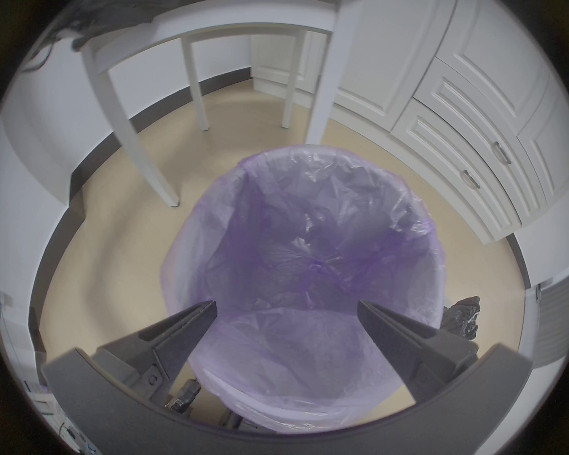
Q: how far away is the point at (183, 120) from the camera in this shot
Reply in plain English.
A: Relative to the camera, the point at (183, 120) sits at a depth of 55.5 centimetres.
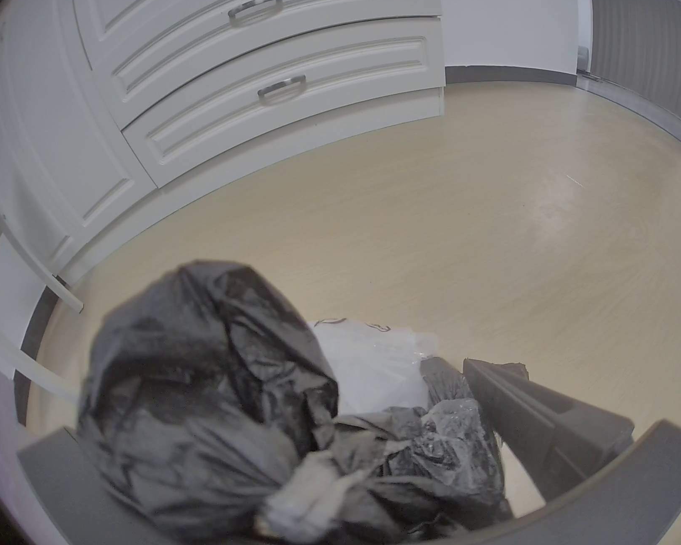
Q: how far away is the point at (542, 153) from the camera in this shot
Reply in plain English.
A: Relative to the camera, the point at (542, 153) sits at a depth of 27.4 centimetres.
